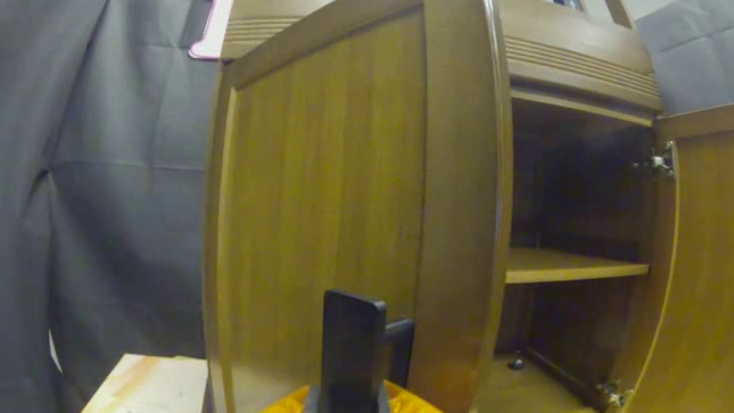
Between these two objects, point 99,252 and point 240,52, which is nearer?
point 240,52

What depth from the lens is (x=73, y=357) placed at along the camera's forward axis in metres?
0.684

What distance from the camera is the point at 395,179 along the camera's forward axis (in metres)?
0.177

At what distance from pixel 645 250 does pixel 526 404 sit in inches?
14.64

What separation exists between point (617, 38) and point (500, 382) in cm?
74.7

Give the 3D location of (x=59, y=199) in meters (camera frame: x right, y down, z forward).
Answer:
(-0.809, -0.025, 0.712)

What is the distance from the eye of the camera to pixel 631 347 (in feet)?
1.384

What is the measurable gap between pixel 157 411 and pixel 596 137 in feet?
2.896

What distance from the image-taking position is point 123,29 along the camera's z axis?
83.3 cm

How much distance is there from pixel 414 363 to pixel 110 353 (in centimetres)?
101.3

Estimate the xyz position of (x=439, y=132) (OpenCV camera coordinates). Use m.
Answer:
(0.033, -0.038, 0.160)

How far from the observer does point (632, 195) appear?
0.470m

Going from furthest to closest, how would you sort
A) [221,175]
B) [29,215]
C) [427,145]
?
[29,215] > [221,175] > [427,145]

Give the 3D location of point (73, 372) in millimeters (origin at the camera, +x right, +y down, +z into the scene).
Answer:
(-821, 539, 675)

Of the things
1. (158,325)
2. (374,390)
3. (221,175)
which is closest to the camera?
(374,390)

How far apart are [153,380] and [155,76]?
0.913 m

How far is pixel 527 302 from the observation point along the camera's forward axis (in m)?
0.804

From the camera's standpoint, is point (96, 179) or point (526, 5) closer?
point (526, 5)

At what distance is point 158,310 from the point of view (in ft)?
2.731

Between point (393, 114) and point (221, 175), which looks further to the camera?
point (221, 175)

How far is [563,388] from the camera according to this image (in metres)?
0.568

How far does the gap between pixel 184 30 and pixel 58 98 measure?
47.2 cm

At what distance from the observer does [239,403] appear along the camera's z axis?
1.053ft
